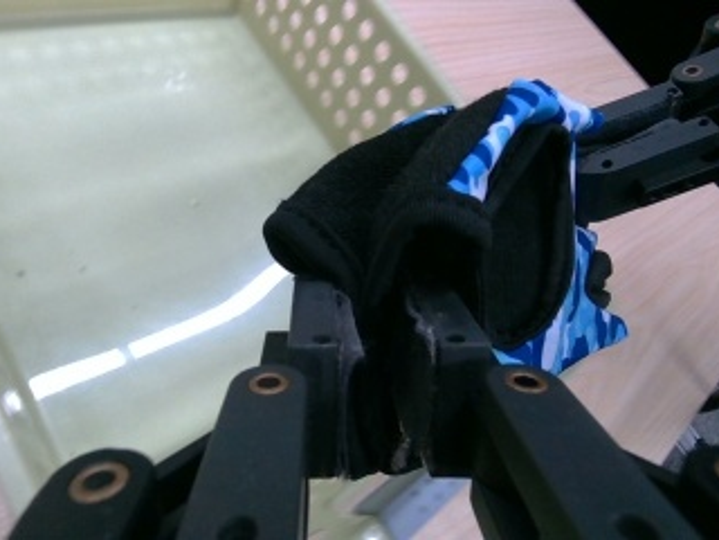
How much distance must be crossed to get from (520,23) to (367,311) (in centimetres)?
51.1

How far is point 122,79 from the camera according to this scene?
24.6 cm

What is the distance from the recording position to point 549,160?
0.386ft

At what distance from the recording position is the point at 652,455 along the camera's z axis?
0.297 meters

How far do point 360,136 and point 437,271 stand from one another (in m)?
0.193

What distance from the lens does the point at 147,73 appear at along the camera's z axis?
25.6 cm

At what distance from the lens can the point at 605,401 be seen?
30.1 centimetres

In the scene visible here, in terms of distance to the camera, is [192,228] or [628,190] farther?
[192,228]

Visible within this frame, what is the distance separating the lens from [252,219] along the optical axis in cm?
24.4

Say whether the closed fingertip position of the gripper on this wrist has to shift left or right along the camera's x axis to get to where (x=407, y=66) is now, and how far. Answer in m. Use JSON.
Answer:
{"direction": "right", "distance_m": 0.021}

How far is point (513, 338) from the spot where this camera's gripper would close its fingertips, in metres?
0.034

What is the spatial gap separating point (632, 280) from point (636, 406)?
0.340 ft

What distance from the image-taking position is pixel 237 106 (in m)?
0.274

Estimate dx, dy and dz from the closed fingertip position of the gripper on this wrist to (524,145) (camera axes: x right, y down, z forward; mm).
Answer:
(34, -35, -6)

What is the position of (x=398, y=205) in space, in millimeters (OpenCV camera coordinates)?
(7, -12, 90)

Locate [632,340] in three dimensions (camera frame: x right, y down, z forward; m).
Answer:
(0.183, 0.048, 0.339)

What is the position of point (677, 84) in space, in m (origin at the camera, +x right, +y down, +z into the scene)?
(0.095, -0.055, 0.151)

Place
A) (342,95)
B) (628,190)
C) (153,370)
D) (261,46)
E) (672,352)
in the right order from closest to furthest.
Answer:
1. (628,190)
2. (153,370)
3. (342,95)
4. (261,46)
5. (672,352)

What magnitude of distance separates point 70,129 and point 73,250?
0.065 meters

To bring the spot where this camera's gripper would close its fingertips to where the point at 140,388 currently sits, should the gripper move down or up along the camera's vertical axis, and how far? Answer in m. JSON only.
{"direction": "down", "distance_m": 0.038}

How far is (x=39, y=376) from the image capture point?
16.9 cm

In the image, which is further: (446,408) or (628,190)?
(628,190)

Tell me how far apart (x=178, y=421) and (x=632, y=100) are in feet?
0.628

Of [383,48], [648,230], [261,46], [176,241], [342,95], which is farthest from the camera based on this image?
[648,230]

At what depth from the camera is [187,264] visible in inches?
8.53

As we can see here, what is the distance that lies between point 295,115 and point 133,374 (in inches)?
7.01

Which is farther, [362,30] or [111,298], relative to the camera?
[362,30]
